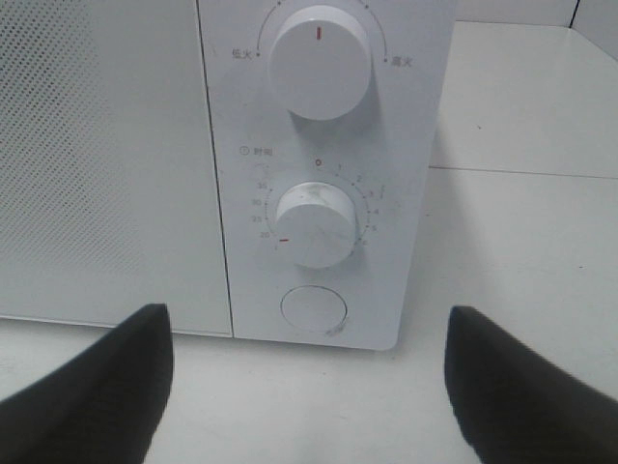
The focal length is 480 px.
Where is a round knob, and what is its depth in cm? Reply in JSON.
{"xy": [321, 55], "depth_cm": 16.8}
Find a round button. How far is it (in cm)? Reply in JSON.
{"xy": [312, 308], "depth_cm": 26.2}
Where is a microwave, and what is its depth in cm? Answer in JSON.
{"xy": [217, 159], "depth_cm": 21.5}
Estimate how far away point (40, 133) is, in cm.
21.8
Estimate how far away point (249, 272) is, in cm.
25.1
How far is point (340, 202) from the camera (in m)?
0.210
